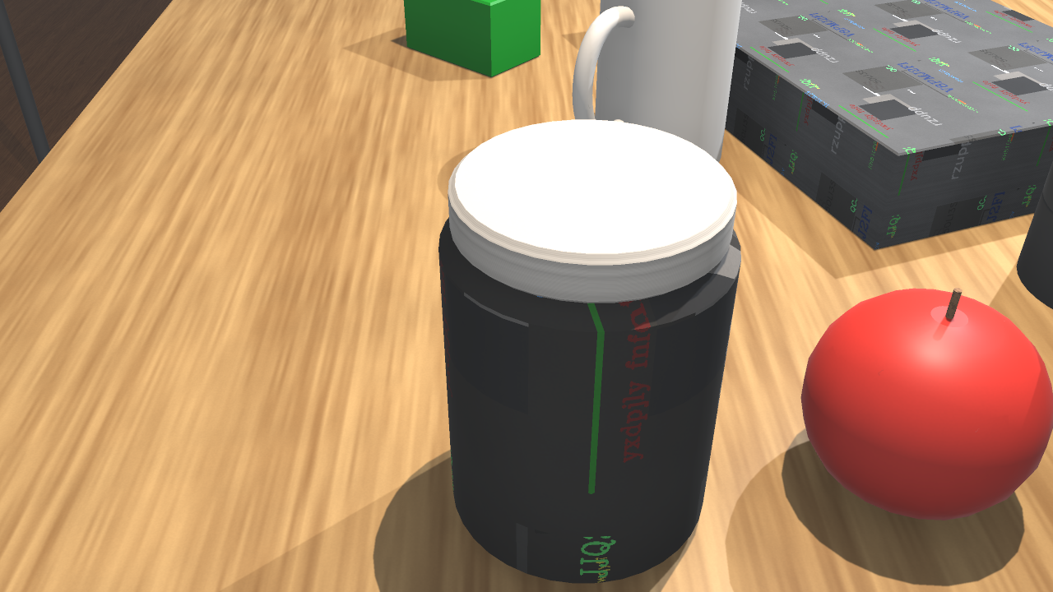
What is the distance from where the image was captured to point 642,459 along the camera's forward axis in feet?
0.90

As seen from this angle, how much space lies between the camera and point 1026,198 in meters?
0.49

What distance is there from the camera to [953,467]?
29.2 centimetres

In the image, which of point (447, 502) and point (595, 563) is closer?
point (595, 563)

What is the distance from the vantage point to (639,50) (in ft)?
1.60

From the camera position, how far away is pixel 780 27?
568 millimetres

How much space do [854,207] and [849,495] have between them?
183 mm

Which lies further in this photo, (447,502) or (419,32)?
(419,32)

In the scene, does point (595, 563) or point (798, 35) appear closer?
point (595, 563)

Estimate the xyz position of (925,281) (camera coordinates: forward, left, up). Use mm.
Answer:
(448, -183, 7)

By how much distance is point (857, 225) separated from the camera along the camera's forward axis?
477mm

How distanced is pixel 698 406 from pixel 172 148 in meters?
0.39

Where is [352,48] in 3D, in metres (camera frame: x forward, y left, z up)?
(0.677, 0.121, 0.172)

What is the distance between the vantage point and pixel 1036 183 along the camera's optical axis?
485mm

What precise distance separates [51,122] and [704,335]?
2.40 meters

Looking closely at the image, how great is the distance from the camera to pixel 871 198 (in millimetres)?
462

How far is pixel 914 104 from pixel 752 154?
95mm
